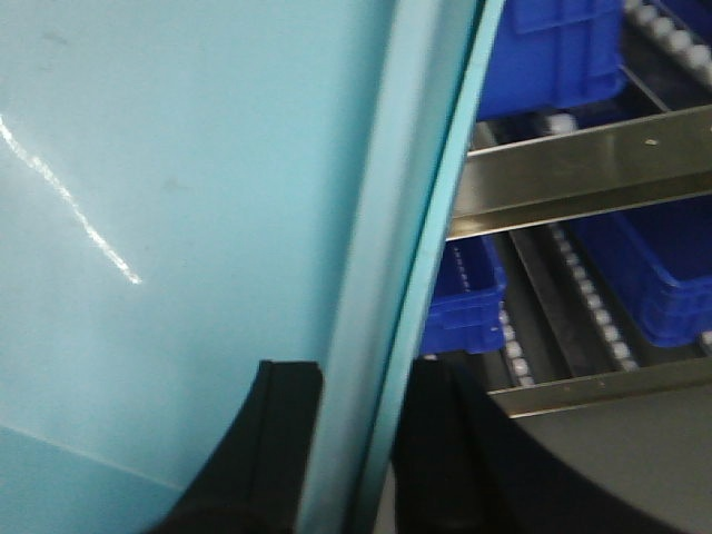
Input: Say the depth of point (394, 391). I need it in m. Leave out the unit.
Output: 0.099
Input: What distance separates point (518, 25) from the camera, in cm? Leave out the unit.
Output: 46.6
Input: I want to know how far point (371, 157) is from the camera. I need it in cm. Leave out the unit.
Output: 10.6
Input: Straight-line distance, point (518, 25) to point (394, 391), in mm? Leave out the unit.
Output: 444
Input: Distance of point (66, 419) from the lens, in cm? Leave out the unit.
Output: 18.4
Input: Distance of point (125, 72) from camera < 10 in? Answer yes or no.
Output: yes
